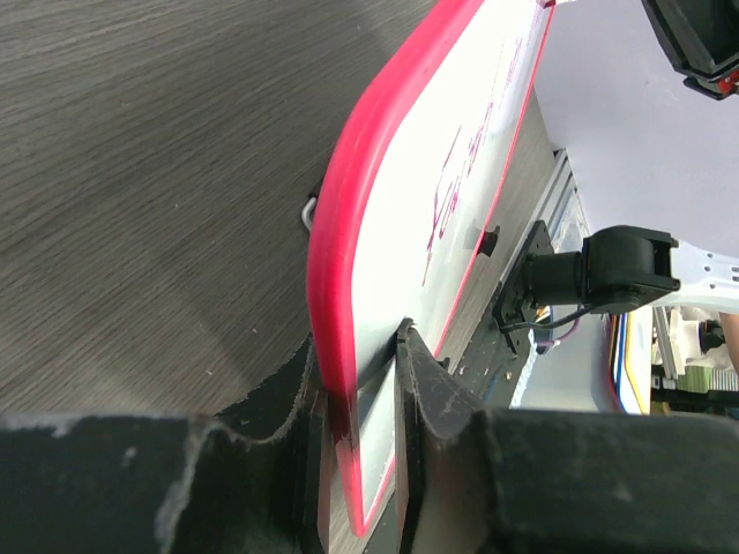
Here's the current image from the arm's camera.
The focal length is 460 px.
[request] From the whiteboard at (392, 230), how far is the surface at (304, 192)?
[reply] 20.0 centimetres.
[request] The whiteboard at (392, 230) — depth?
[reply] 10.1 centimetres.
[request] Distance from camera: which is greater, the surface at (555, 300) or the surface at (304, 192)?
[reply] The surface at (555, 300).
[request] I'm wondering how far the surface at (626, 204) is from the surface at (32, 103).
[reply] 80.8 centimetres.
